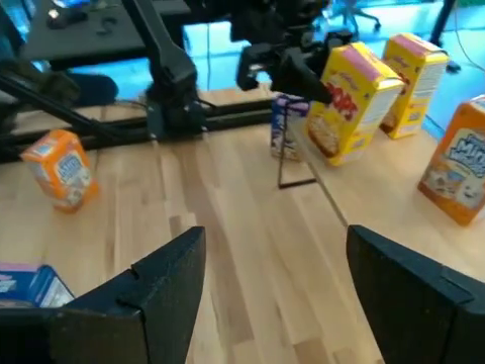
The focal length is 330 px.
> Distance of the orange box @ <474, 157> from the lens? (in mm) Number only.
322
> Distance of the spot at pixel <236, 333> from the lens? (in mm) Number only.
424
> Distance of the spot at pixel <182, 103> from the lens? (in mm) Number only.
680
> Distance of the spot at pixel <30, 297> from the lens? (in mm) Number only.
335
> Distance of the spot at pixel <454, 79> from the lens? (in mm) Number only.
2598
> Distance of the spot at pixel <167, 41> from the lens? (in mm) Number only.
607
